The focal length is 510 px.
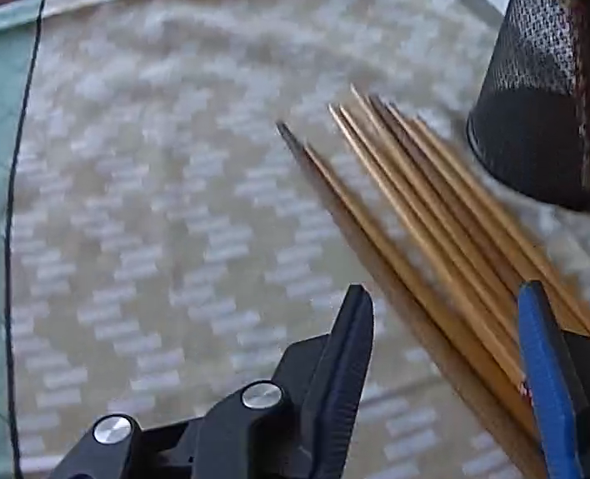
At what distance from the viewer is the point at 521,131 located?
0.186 meters

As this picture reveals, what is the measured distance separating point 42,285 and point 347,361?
0.132 m

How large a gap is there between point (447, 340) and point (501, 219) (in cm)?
5.8

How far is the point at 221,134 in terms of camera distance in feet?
0.728

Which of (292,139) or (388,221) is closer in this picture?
(388,221)

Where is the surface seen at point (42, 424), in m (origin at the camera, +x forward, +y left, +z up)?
(0.146, 0.086, -0.061)

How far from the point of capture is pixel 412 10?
11.26 inches

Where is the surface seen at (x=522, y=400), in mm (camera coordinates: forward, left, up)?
(147, -68, -53)

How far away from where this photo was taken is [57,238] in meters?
0.188

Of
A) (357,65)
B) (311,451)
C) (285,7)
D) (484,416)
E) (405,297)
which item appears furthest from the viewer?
(285,7)

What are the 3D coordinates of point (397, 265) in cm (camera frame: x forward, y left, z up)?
(18.1, -3.6, -0.9)

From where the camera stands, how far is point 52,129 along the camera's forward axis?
0.731 feet

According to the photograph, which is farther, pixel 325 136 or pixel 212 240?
pixel 325 136

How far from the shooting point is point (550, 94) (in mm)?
166

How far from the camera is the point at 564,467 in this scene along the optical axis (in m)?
0.066

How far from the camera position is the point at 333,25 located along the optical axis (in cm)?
27.3

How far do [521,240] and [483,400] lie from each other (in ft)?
0.222

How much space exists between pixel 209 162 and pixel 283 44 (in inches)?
3.48

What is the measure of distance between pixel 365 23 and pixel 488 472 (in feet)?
0.794

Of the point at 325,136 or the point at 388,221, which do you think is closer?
the point at 388,221

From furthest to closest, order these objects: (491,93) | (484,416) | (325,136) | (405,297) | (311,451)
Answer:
(325,136), (491,93), (405,297), (484,416), (311,451)

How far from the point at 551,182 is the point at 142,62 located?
0.208 metres

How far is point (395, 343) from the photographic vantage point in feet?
0.541
